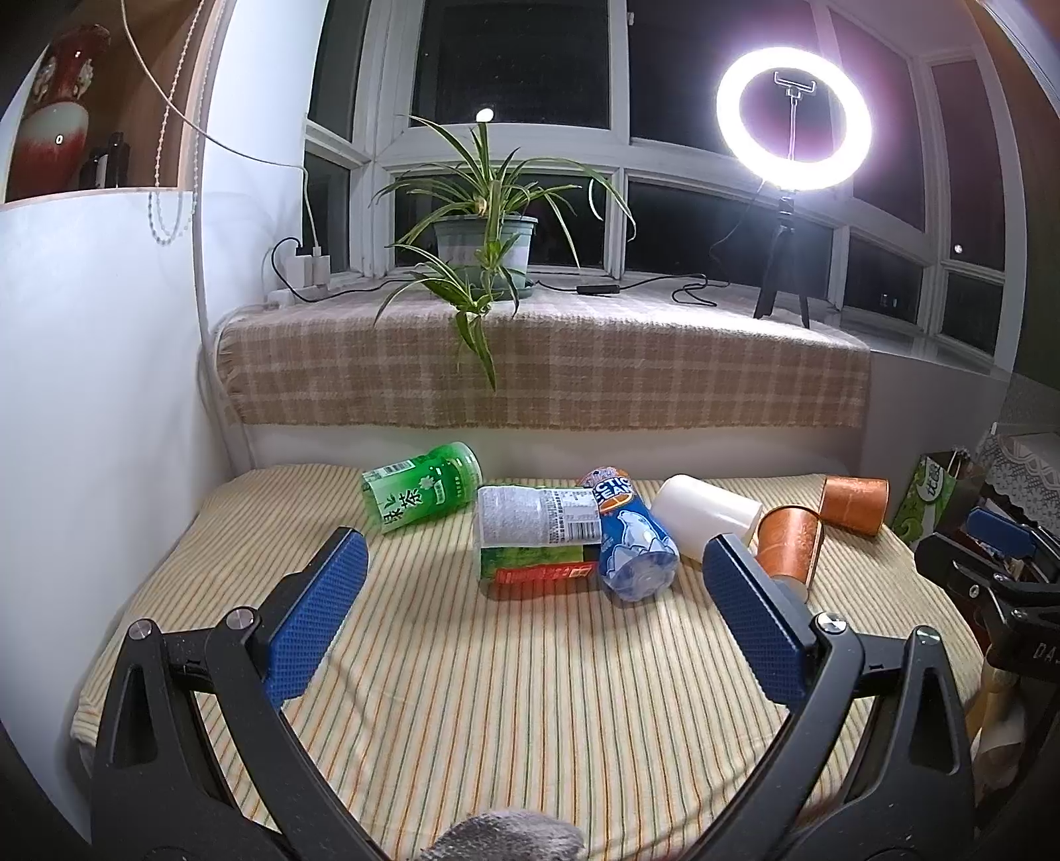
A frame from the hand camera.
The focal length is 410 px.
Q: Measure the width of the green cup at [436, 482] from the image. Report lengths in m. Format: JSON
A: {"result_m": 0.062}
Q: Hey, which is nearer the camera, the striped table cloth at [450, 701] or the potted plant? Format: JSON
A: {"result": "striped table cloth"}
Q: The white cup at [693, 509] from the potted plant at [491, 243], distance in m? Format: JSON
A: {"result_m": 0.317}
